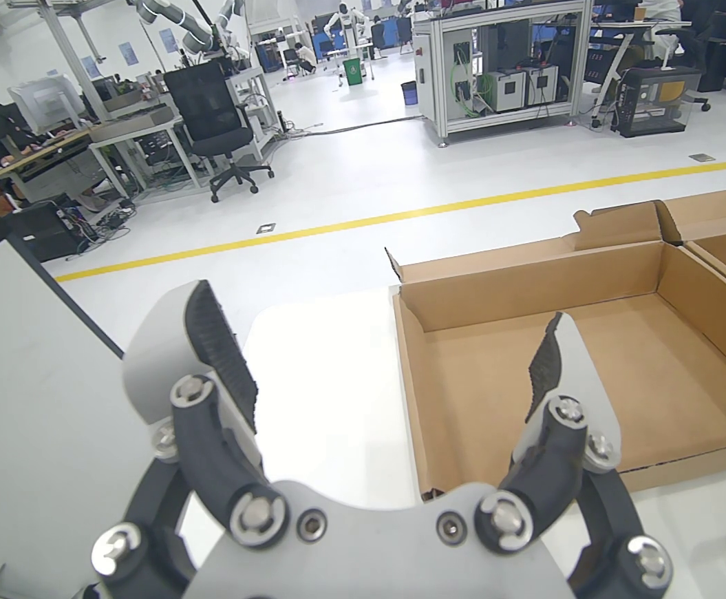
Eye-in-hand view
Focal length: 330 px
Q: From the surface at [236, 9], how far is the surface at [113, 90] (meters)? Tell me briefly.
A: ~1.69 m
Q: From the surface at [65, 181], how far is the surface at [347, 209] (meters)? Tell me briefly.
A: ~2.91 m
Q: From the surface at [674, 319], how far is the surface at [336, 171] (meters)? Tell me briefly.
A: ~2.84 m
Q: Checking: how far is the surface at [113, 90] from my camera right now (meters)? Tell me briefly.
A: 3.72 m.
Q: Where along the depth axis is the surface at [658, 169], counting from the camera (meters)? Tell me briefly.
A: Estimated at 1.92 m.
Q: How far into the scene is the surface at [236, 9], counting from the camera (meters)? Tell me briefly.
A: Estimated at 3.58 m.
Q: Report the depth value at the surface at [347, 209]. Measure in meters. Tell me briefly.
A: Close to 2.30 m.
